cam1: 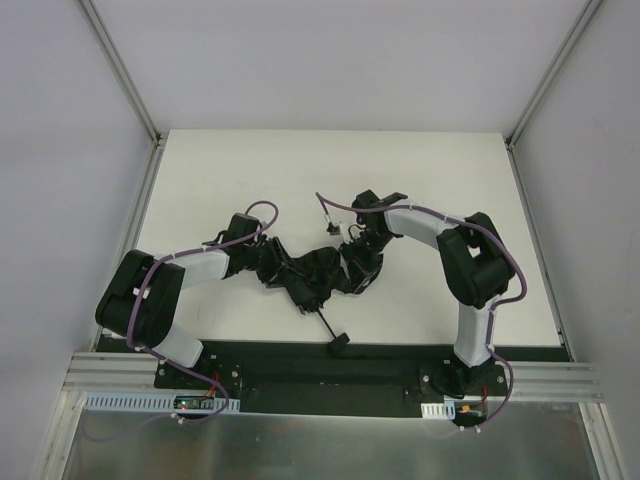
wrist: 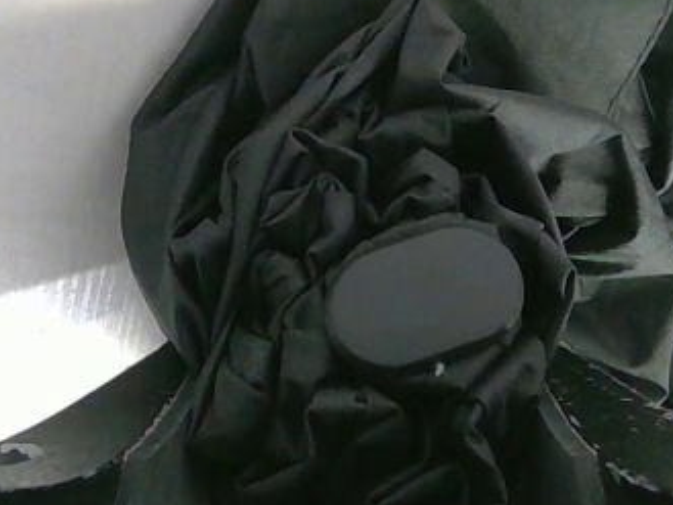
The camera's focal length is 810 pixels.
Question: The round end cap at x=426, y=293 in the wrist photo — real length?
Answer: 2.3 centimetres

